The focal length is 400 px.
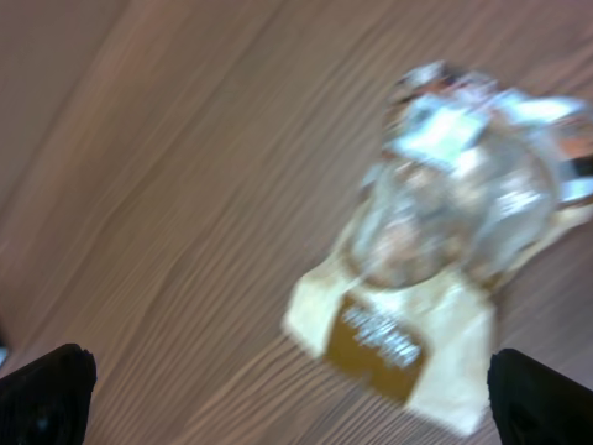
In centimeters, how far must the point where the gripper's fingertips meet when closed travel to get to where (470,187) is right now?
19.2

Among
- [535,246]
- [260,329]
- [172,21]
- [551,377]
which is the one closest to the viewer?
[551,377]

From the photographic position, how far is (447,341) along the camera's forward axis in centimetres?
25.3

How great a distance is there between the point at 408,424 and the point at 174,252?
0.253 meters

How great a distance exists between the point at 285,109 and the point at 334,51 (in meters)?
0.061

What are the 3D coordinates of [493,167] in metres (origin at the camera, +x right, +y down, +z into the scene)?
(0.117, -0.033, 0.237)

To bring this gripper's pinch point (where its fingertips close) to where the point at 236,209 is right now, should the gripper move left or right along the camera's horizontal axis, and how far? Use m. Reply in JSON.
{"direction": "left", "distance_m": 0.054}

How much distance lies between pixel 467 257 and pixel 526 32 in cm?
15.6

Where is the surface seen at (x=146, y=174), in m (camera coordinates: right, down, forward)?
(-0.154, -0.049, 0.411)

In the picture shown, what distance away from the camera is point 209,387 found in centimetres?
37.0

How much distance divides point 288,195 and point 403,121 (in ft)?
0.381

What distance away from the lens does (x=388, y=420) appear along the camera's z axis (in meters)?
0.298

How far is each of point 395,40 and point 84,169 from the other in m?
0.359

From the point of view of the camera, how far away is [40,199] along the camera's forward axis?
0.488 m

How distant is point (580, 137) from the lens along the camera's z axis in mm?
235

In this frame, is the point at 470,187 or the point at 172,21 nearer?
the point at 470,187

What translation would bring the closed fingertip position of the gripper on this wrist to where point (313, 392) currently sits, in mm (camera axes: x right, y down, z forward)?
(13, 104, 230)

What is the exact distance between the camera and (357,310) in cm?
28.3

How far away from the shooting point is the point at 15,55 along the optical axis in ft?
1.340

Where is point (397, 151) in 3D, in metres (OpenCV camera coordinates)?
(0.068, -0.048, 0.269)

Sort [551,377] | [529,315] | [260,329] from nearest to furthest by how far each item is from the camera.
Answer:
[551,377], [529,315], [260,329]

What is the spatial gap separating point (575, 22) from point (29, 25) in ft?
1.549

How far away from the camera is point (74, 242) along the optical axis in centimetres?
45.8

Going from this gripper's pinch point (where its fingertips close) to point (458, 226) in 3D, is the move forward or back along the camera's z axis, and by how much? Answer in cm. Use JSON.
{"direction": "forward", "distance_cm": 15.4}

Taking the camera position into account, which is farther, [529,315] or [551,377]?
[529,315]

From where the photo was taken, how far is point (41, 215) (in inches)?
19.18

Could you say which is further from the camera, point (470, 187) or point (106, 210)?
point (106, 210)
